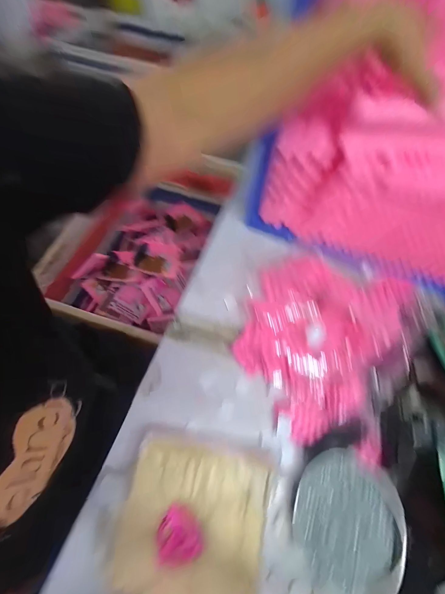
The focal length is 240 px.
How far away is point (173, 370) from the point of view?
15.78 inches

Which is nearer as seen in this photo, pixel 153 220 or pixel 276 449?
pixel 276 449

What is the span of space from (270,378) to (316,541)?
20.2cm

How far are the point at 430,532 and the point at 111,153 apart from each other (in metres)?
0.614

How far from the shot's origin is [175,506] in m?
0.300

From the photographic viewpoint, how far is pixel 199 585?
0.874 ft

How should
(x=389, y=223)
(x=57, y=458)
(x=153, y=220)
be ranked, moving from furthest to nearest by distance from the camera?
1. (x=153, y=220)
2. (x=389, y=223)
3. (x=57, y=458)

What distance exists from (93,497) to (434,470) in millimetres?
456

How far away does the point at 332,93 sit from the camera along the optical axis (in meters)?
0.318

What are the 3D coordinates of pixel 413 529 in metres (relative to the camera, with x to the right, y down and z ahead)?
(0.243, 0.297, 0.301)

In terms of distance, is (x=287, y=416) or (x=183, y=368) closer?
(x=287, y=416)

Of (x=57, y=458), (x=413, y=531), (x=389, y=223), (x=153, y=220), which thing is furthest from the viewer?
(x=153, y=220)

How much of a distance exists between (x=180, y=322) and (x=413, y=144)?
0.428 m

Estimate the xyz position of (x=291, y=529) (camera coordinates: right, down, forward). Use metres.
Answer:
(0.088, 0.301, 0.305)

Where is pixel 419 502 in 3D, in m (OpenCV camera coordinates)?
(0.259, 0.273, 0.312)

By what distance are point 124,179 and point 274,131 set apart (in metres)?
0.227

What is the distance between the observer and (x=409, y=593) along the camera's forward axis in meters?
0.276

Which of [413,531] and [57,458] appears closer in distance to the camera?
[57,458]

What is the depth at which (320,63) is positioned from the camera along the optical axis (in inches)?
10.93

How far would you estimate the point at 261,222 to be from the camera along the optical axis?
1.710ft

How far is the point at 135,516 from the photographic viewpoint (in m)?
0.289

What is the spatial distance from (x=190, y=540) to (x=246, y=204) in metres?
0.534

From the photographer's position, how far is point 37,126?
26.0 centimetres
